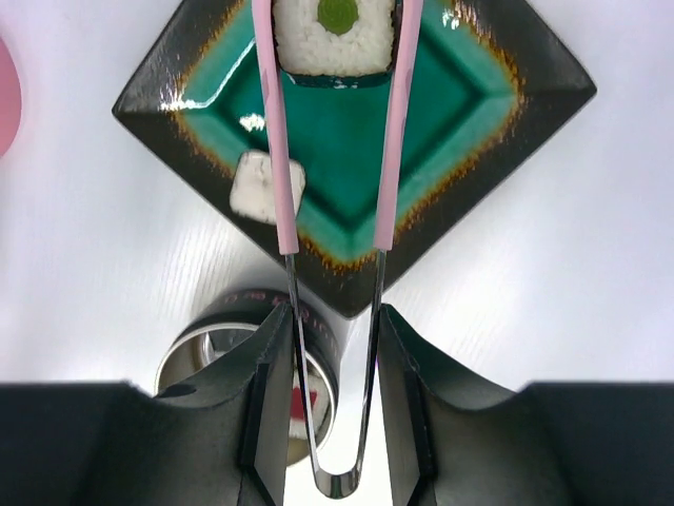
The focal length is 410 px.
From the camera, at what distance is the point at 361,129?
0.849 feet

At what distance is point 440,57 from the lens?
242 mm

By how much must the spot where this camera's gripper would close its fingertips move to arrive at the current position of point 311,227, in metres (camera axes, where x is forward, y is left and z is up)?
(0.127, 0.018, 0.040)

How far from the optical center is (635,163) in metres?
0.263

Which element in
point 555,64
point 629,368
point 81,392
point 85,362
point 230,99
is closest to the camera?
point 81,392

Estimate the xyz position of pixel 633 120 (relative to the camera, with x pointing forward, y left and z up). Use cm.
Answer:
(25.5, -18.3, 8.5)

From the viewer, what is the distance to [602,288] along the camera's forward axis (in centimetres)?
29.2

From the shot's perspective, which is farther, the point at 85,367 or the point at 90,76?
the point at 85,367

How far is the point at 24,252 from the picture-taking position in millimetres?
309

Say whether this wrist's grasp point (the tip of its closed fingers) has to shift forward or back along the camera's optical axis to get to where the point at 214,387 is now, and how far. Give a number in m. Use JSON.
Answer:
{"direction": "back", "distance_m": 0.073}

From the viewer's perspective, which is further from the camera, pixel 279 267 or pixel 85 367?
pixel 85 367

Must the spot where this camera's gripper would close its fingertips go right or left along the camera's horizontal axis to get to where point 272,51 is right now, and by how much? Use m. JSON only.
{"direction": "left", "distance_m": 0.017}

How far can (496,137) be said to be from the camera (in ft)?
0.809

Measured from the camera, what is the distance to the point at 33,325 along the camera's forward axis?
12.99 inches

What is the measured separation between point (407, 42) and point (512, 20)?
0.155 m

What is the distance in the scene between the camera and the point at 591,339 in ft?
1.001

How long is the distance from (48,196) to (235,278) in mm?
146

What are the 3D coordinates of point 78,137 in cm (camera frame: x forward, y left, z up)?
(27.9, 18.0, 8.2)

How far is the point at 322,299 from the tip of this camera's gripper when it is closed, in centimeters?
13.5

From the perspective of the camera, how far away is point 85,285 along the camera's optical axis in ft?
1.035

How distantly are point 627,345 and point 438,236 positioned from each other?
0.176 metres

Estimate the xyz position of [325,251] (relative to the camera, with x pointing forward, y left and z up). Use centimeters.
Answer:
(27.9, 1.0, 0.4)

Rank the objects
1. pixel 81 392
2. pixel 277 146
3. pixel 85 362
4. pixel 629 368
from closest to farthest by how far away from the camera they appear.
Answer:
pixel 81 392
pixel 277 146
pixel 629 368
pixel 85 362

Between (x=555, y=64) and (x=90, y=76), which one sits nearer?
(x=555, y=64)

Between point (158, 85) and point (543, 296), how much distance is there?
0.963 feet

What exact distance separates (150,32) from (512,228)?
0.876 feet

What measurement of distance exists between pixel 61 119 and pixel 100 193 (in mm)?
53
